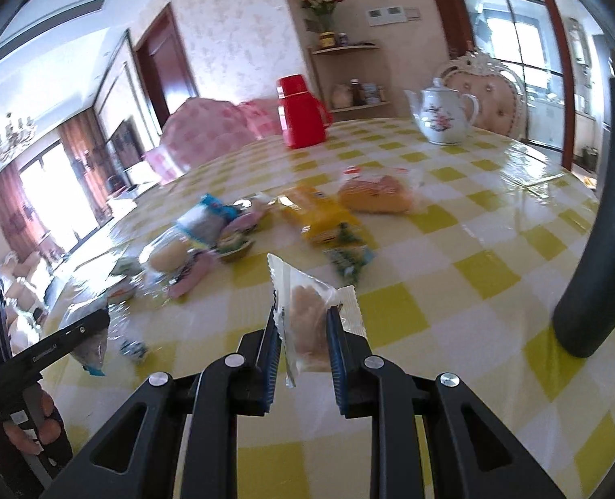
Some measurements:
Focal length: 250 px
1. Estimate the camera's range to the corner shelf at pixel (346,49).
1024 millimetres.
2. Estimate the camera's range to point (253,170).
632 millimetres.
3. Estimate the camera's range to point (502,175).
335 millimetres.
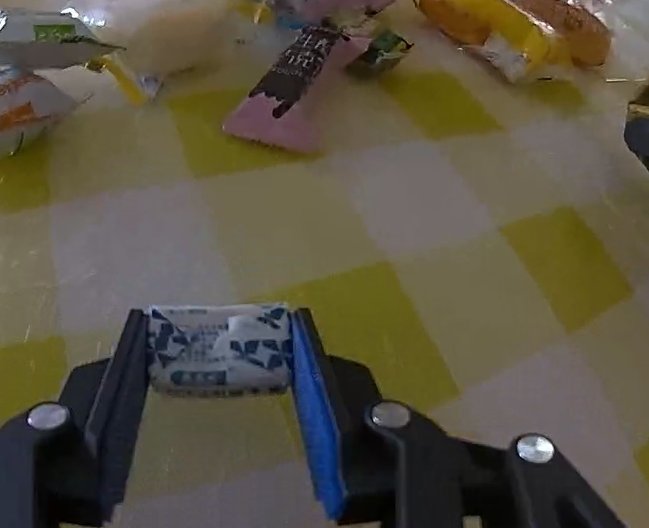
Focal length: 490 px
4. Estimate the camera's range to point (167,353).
113 millimetres.
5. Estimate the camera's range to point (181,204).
174 millimetres.
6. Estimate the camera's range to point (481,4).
274 millimetres.
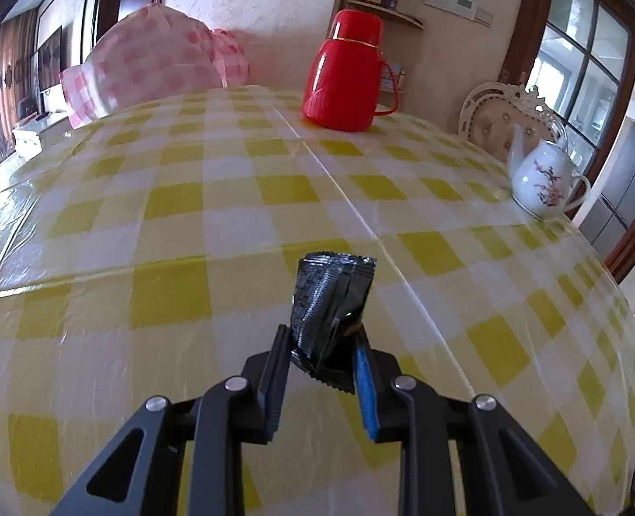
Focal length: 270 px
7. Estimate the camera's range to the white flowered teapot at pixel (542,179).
340 millimetres.
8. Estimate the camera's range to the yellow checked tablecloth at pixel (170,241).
190 millimetres.
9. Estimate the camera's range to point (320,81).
402 millimetres.
